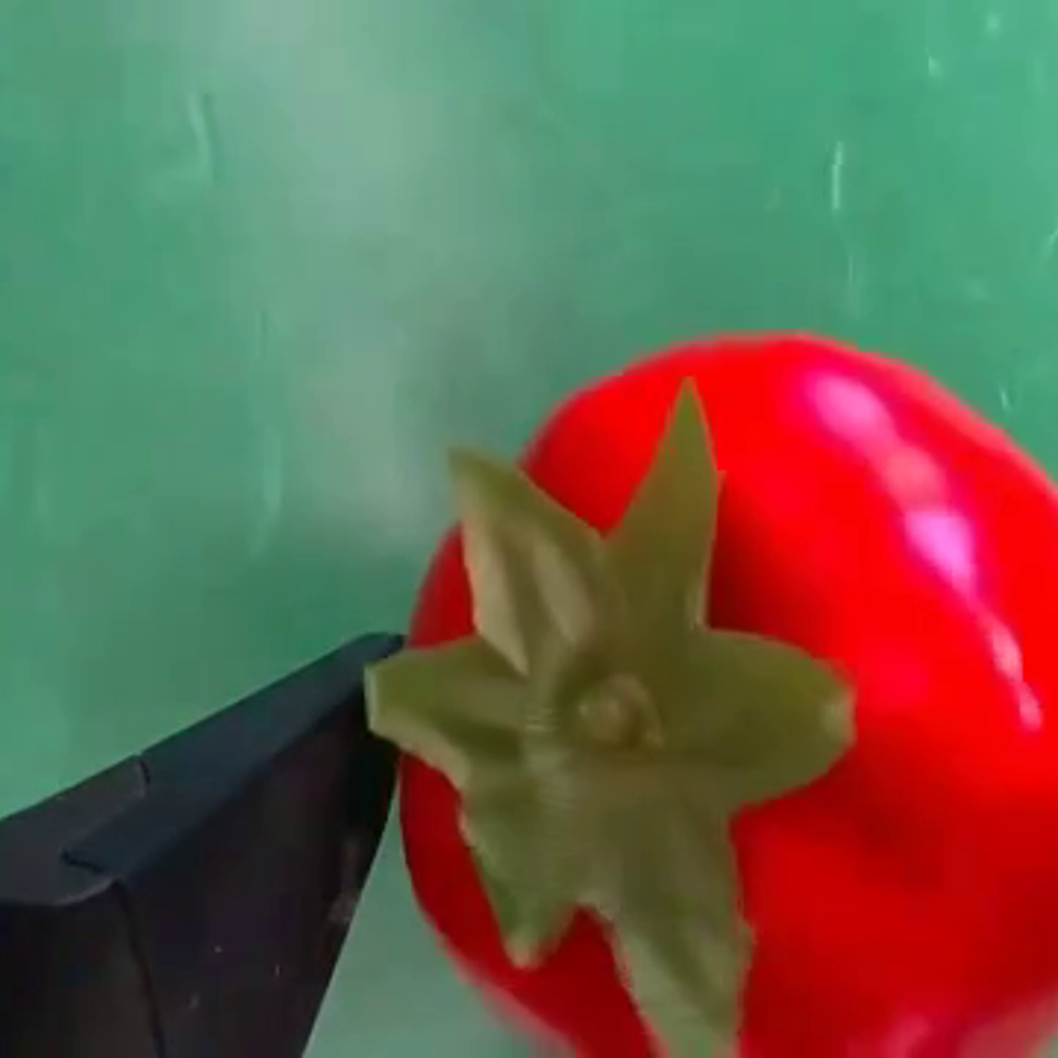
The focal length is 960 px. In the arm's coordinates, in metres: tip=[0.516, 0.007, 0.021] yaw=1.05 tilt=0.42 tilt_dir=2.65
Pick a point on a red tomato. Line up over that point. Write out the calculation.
Red tomato: pixel (818, 706)
Spot straight below the gripper: (761, 691)
Error right in the picture ≈ 0.001 m
Error up in the picture ≈ 0.004 m
Picture right, in the arm's axes = (cos(yaw), sin(yaw)) = (cos(1.05), sin(1.05)) = (0.498, 0.867)
Picture up, in the arm's axes = (-sin(yaw), cos(yaw)) = (-0.867, 0.498)
Move = error right · picture right + error up · picture up = 0.001 · (0.498, 0.867) + 0.004 · (-0.867, 0.498) = (-0.003, 0.003) m
Target = tip + move = (0.516, 0.007) + (-0.003, 0.003) = (0.513, 0.010) m
Length of the move = √((-0.003)² + 0.003²) = 0.004 m
Lined up already (within 0.02 m)? 0.004 < 0.02, so yes
